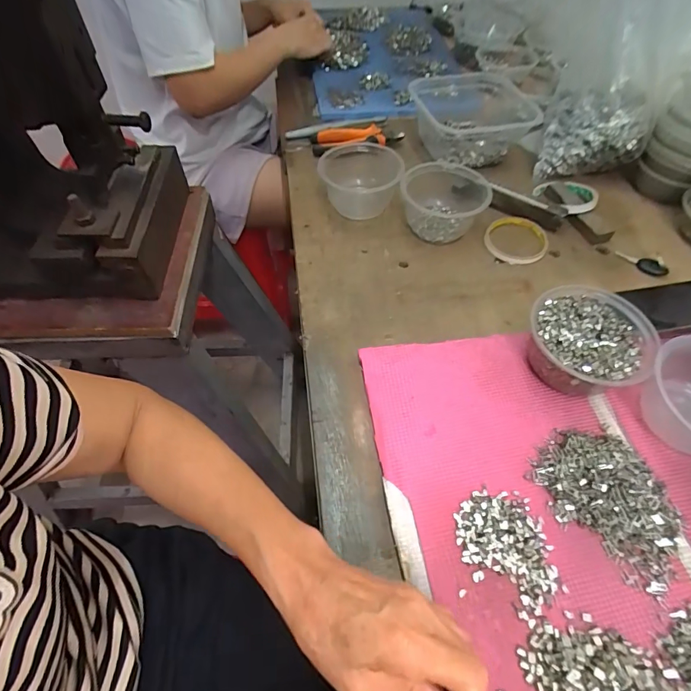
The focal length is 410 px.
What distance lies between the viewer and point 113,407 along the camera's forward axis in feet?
1.084

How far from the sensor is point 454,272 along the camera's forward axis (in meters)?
0.531

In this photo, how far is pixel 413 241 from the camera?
0.568m

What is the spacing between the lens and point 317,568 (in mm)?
269

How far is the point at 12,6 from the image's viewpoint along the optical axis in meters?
0.329

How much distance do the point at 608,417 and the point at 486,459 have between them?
5.39 inches

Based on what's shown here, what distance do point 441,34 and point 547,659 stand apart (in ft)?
3.686

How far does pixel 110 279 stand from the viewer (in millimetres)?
517

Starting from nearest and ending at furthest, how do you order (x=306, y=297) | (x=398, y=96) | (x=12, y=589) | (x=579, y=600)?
1. (x=12, y=589)
2. (x=579, y=600)
3. (x=306, y=297)
4. (x=398, y=96)

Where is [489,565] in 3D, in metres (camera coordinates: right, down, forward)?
(0.115, 0.175, 0.330)

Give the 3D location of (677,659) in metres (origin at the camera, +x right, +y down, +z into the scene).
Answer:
(0.235, 0.223, 0.294)

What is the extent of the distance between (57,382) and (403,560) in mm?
288

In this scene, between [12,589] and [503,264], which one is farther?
[503,264]

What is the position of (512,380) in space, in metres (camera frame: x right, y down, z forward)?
(0.173, 0.036, 0.428)

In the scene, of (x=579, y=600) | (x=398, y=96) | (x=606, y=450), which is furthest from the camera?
(x=398, y=96)

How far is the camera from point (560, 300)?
0.420 meters

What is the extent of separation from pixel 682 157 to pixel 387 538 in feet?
2.091

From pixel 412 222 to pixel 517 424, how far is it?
1.022 feet

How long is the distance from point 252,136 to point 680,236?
0.835 meters

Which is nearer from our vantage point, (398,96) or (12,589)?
(12,589)

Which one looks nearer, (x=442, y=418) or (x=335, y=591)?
(x=335, y=591)

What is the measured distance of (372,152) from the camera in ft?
2.045

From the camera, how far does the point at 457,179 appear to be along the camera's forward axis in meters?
0.585
